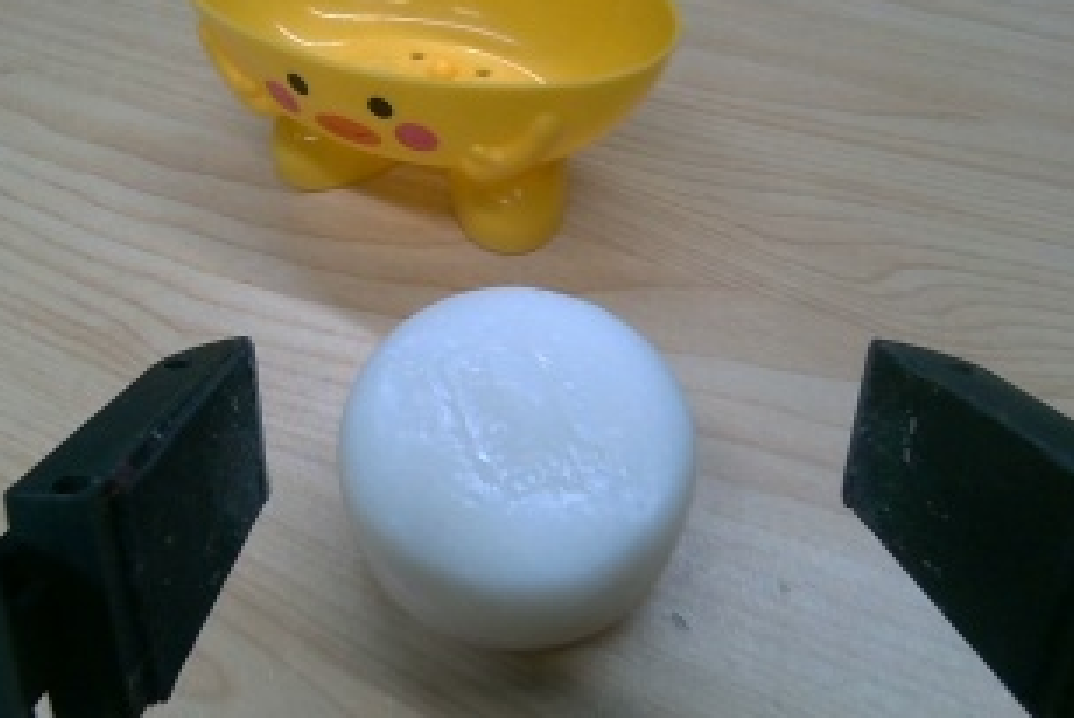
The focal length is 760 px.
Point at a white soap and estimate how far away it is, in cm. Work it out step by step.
Location: (516, 460)
Opposite edges: (517, 288), (517, 649)
Span in pixels = 649 - 288 = 361 px
True span ≈ 6.5 cm
Distance from the camera = focal length · true span / span in pixels = 760 · 6.5 / 361 = 13.7 cm
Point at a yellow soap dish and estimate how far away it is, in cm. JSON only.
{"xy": [432, 50], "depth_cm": 21.4}
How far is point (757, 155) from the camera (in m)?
0.223
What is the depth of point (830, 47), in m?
0.253
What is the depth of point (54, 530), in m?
0.064
